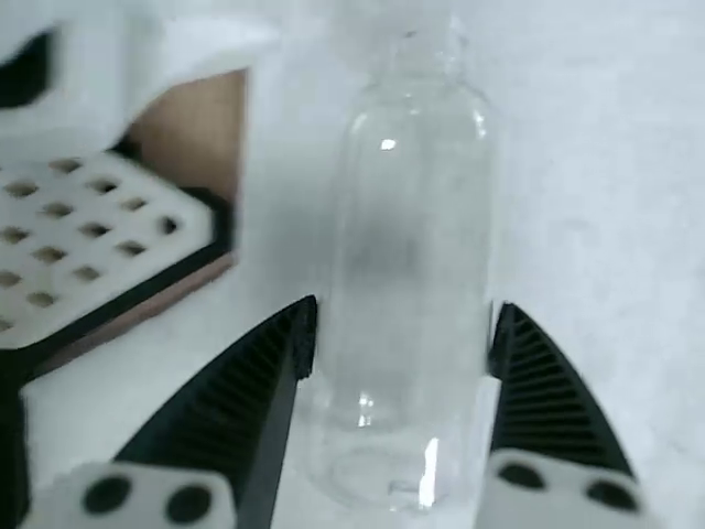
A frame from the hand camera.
**Which has more distance from the camera: pixel (343, 209) or pixel (599, 429)?**
Pixel (343, 209)

**In three-dimensional space, how far apart are pixel (534, 19) and pixel (343, 209)?**
8 cm

**Pixel (599, 429) from pixel (348, 190), distance?**
9 cm

**Is pixel (348, 190) less than 30 cm away from where the picture was taken? (Y/N)**
Y

**distance from camera to pixel (410, 247)?**
15 cm

**Checking: how far is pixel (608, 143) from my camera right now?**
15 cm

**Please report the distance between the lens and pixel (373, 461).**
15 cm

